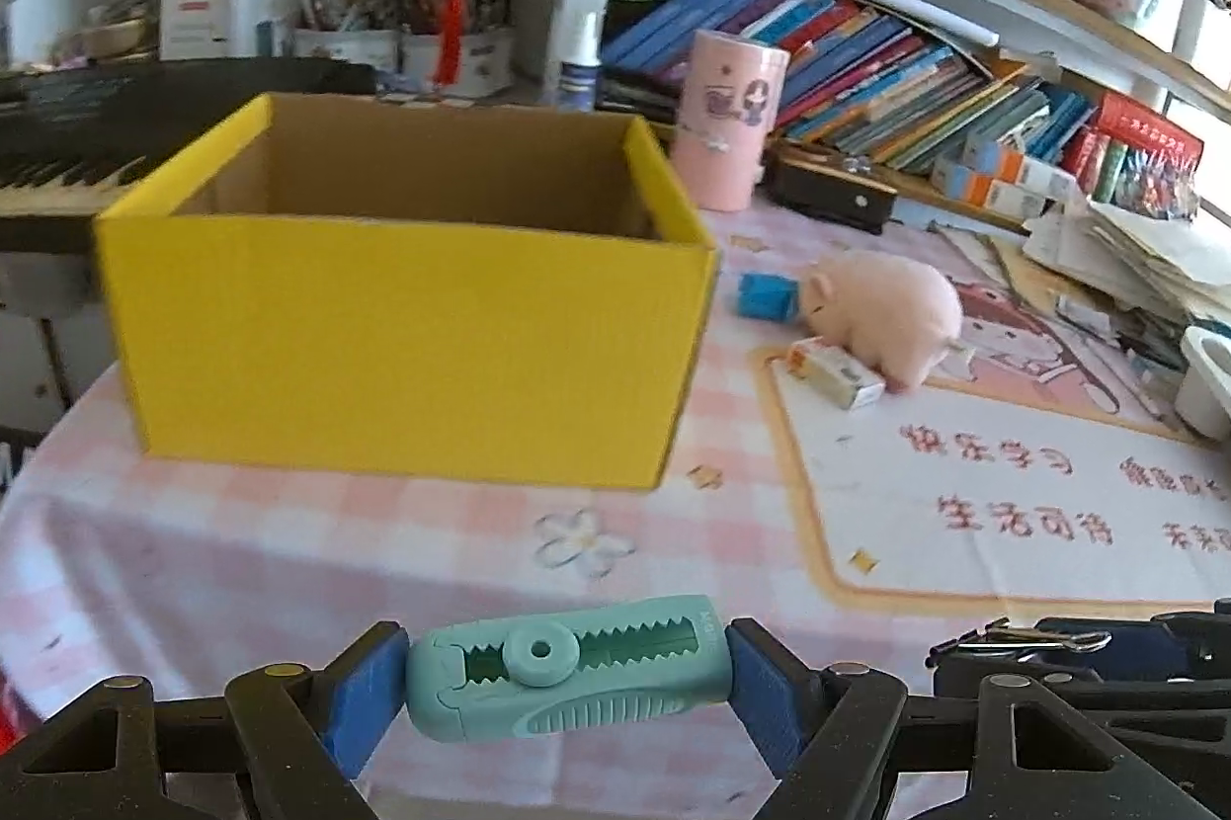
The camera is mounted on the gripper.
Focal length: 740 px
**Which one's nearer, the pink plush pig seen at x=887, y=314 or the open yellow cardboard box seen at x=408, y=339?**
the open yellow cardboard box

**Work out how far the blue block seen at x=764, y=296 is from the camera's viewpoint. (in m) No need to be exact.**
0.47 metres

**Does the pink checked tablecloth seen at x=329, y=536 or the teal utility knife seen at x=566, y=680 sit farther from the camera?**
the pink checked tablecloth

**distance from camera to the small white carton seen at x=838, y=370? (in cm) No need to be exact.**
41 centimetres

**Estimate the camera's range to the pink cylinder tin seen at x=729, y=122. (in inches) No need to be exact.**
23 inches

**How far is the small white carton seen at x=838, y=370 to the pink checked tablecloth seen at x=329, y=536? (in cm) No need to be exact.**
30 centimetres

